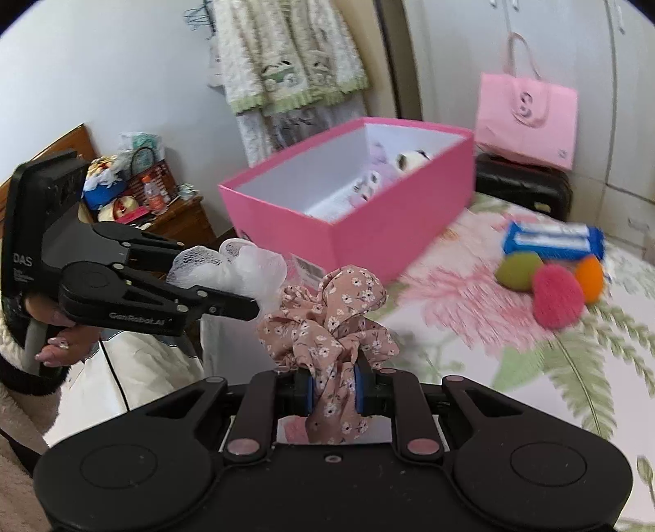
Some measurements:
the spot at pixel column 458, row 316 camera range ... 10.8 inches
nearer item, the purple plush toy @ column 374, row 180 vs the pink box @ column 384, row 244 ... the pink box
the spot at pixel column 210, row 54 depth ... 43.7 inches
